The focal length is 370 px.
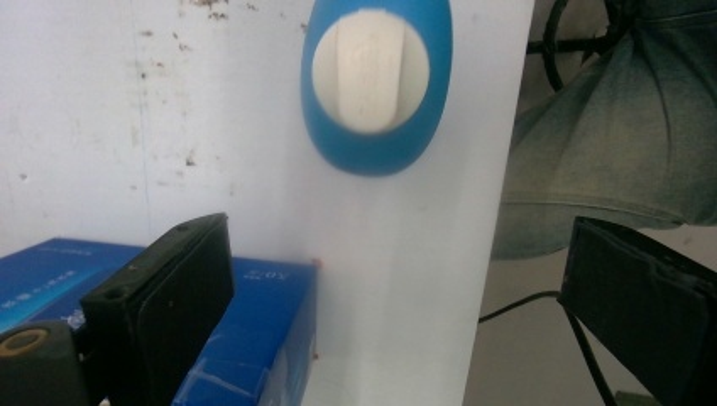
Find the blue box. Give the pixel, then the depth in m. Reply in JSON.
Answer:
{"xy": [244, 330], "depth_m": 0.222}

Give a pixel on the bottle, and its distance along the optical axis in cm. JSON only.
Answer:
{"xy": [377, 80], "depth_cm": 10.0}

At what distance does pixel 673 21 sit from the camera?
14.56 inches

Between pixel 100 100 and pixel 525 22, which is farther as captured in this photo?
pixel 100 100

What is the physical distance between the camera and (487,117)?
28.1 cm

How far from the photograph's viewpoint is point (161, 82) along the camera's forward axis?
0.292 m

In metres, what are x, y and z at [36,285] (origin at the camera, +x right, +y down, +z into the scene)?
(-0.222, 0.056, 0.250)

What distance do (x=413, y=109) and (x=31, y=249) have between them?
35.7cm

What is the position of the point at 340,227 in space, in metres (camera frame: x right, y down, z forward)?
(-0.015, 0.020, 0.311)

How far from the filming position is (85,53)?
11.46 inches

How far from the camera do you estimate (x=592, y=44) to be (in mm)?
751

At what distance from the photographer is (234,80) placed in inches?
11.32

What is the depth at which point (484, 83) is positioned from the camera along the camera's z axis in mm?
276

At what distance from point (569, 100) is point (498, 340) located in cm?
83.5

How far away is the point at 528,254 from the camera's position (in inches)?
16.58

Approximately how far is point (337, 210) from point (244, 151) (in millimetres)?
90

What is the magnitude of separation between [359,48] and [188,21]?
0.243 metres

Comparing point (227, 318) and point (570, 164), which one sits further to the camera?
point (570, 164)

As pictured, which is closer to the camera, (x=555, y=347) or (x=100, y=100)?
(x=100, y=100)
